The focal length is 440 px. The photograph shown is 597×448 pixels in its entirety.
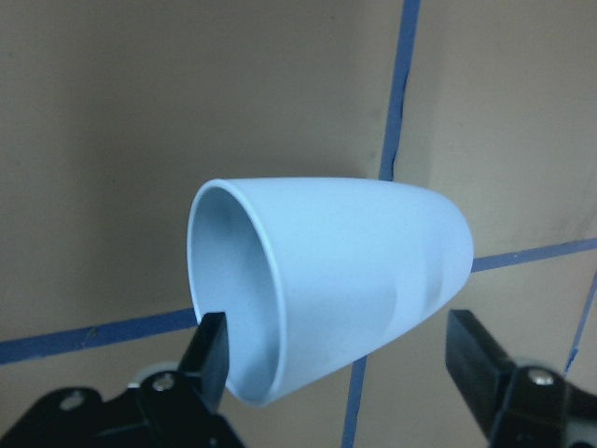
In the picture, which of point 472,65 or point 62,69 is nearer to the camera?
point 62,69

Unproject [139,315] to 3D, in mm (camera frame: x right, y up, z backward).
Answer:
(-72, -40, -188)

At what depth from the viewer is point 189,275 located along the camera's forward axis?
18.0 cm

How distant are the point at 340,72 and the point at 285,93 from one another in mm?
29

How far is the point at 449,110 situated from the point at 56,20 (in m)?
0.184

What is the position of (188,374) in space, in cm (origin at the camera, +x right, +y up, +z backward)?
(-3.0, -3.9, -11.1)

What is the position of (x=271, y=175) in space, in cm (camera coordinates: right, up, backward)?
(-1.5, 2.1, -19.8)

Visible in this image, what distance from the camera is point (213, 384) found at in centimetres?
12.7

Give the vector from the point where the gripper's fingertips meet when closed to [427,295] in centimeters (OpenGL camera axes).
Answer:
(3.5, 1.1, -0.9)

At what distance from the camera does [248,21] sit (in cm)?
17.2

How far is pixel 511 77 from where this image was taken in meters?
0.250

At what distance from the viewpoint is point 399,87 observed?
0.708ft

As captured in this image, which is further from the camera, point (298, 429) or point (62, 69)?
point (298, 429)

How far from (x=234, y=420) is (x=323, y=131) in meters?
0.157

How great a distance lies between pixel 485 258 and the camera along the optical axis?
0.949 feet

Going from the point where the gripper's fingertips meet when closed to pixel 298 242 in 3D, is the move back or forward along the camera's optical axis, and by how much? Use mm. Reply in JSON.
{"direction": "back", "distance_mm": 29}

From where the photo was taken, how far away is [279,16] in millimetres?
177

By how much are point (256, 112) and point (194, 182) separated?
4.0 cm

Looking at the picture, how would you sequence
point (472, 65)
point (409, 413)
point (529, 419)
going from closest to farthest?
1. point (529, 419)
2. point (472, 65)
3. point (409, 413)

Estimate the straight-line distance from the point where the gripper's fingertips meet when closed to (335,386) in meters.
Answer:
0.117

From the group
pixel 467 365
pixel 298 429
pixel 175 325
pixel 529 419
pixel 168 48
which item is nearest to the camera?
pixel 529 419

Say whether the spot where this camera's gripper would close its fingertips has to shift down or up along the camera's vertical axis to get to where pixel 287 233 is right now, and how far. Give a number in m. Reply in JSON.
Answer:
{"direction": "up", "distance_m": 0.035}

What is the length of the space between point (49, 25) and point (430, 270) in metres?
0.158

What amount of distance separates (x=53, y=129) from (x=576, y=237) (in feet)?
1.155

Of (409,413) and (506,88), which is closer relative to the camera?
(506,88)

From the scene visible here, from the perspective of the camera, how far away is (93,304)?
17.8cm

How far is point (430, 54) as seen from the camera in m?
0.218
